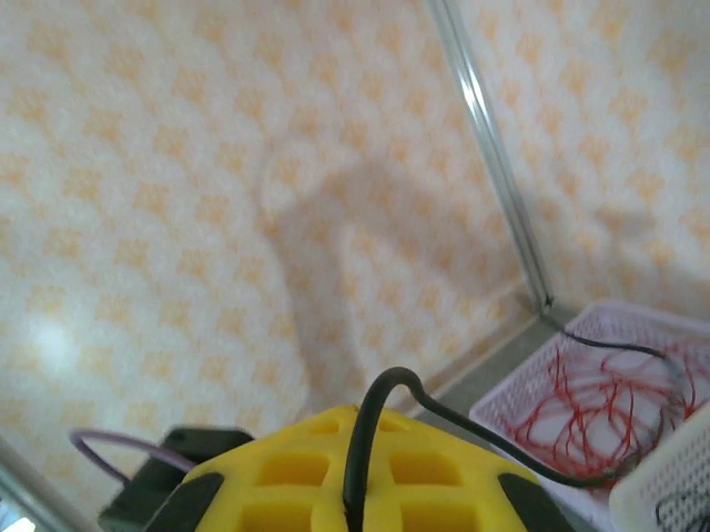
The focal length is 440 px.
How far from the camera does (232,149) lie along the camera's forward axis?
0.717 meters

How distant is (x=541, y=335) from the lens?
35.17 inches

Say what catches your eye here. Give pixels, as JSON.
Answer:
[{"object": "black cable", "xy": [357, 444]}]

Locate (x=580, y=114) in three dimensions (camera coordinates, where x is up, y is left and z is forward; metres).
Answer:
(0.236, -0.354, 0.688)

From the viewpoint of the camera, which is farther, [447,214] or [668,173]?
[447,214]

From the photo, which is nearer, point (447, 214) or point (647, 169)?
point (647, 169)

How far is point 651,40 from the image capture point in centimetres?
54.4

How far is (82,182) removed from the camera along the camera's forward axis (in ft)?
2.122

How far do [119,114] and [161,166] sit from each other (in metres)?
0.093

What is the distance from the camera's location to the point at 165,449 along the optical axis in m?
0.391

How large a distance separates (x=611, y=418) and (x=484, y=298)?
1.214 feet

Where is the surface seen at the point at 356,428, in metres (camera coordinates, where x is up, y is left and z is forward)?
(-0.029, 0.000, 0.075)

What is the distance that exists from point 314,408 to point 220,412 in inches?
7.09

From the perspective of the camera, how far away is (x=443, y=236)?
902 millimetres

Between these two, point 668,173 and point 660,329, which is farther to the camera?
point 660,329

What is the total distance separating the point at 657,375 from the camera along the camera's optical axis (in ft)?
2.233

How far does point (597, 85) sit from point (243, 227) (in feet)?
1.966

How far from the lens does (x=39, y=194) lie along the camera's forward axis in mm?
629
